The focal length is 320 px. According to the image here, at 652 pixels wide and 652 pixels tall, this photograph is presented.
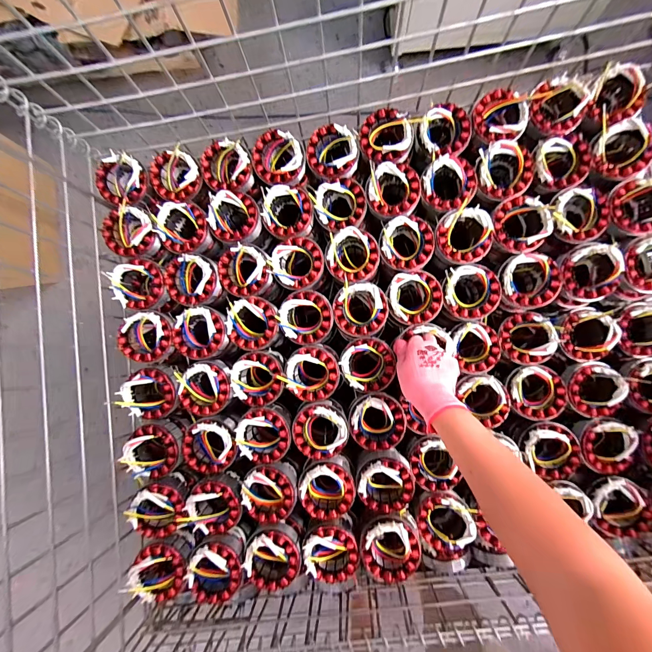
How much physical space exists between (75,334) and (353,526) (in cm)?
51.0

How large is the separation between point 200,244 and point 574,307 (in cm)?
62.4

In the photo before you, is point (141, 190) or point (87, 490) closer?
point (87, 490)

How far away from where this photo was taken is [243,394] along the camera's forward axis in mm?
505

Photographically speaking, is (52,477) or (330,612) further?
(330,612)

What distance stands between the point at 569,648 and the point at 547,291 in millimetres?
421

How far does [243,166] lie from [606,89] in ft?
2.028

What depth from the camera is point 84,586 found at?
411 mm

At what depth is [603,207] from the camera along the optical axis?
48.9 centimetres

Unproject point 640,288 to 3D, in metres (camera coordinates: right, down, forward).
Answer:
(0.480, -0.057, 0.487)

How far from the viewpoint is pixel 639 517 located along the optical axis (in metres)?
0.486

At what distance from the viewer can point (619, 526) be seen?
0.488 m

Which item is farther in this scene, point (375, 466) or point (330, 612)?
point (330, 612)

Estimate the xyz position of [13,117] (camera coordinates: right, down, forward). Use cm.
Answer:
(-40.8, -27.3, 41.6)

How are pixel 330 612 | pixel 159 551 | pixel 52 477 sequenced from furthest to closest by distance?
pixel 330 612 > pixel 159 551 > pixel 52 477

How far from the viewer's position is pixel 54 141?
18.32 inches

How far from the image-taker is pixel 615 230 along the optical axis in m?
0.499

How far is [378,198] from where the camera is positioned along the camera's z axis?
509mm

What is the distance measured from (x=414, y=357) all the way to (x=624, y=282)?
359mm

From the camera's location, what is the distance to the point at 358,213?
0.518 metres

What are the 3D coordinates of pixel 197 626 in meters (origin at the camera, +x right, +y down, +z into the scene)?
(-0.206, 0.480, 0.509)

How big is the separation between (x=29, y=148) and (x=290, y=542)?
655 millimetres

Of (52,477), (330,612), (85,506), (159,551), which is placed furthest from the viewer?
(330,612)
